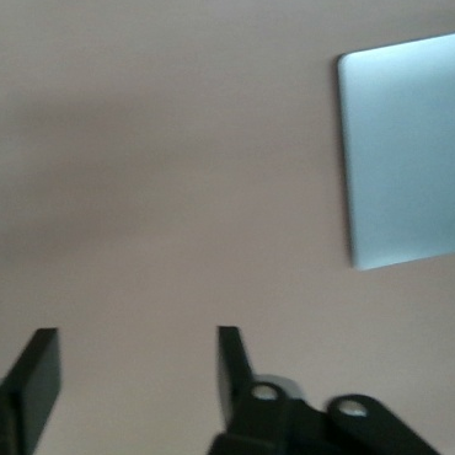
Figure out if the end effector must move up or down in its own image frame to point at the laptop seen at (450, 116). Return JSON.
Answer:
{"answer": "up"}
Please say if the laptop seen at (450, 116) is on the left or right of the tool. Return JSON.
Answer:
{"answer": "right"}
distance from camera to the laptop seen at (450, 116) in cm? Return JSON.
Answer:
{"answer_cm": 42.8}
